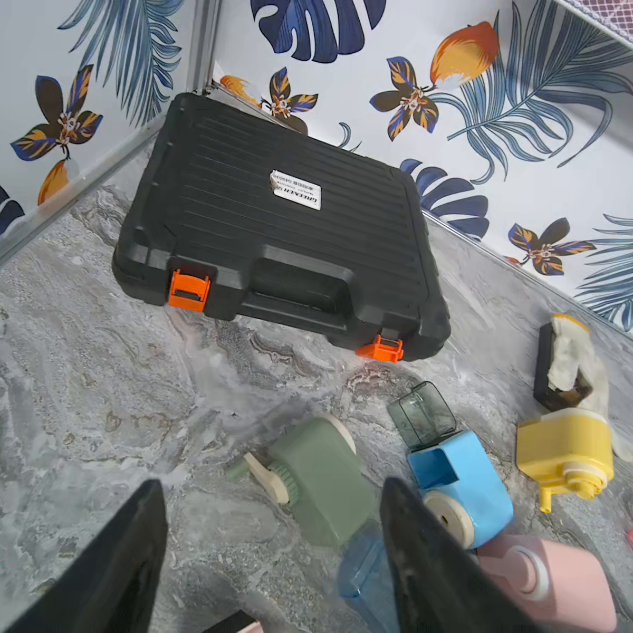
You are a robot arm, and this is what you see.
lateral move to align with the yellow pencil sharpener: 311 mm right
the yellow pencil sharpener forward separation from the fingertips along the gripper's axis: 210 mm
